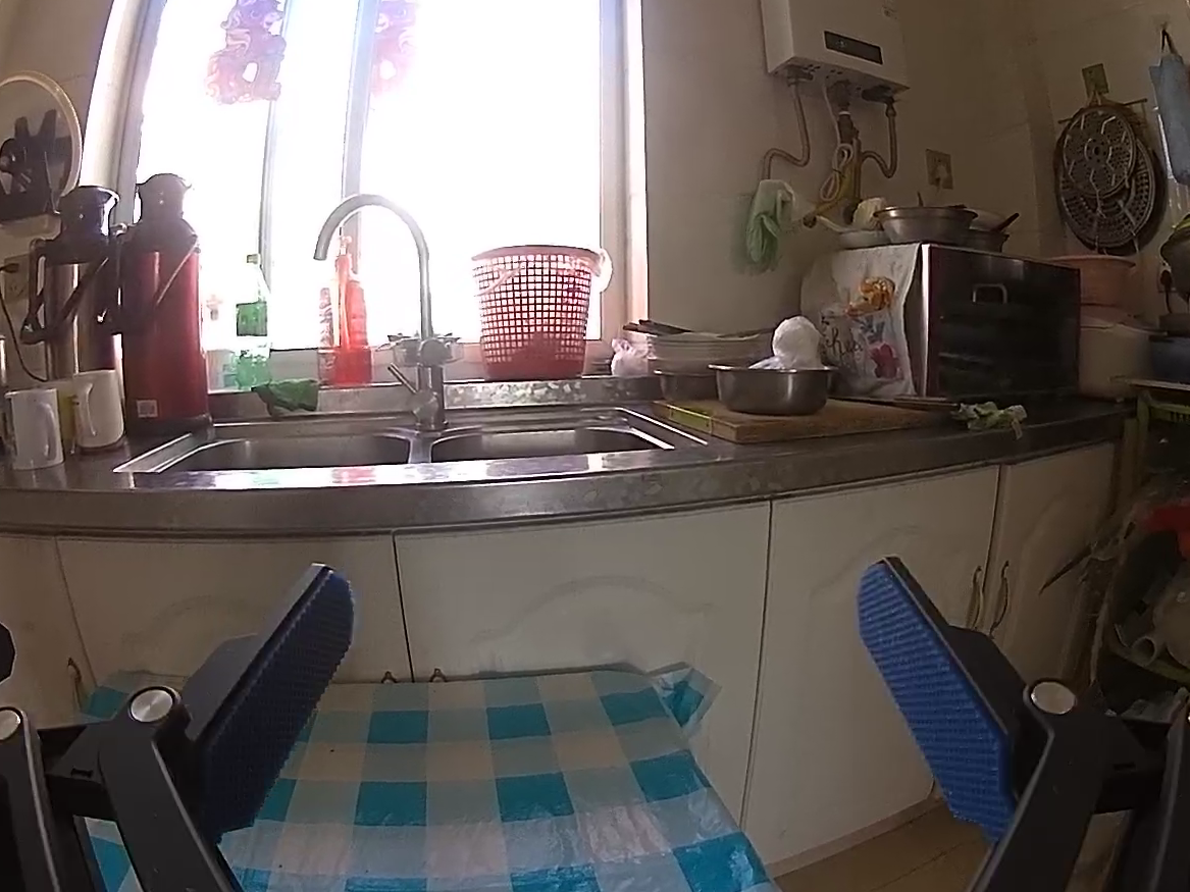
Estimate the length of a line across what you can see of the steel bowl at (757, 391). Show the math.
Physical size: about 15.4 cm
Opposite edges: (716, 389), (828, 392)
Apparent size = sqrt((828 - 716)^2 + (392 - 389)^2) = 112 px
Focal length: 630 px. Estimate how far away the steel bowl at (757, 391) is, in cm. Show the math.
Distance from the camera = focal length * physical size / apparent size = 630 * 15.4 / 112 = 86.6 cm
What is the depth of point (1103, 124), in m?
1.110
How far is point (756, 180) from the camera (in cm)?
120.0
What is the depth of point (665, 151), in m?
1.154
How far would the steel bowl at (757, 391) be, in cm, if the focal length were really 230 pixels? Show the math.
Distance from the camera = focal length * physical size / apparent size = 230 * 15.4 / 112 = 31.6 cm
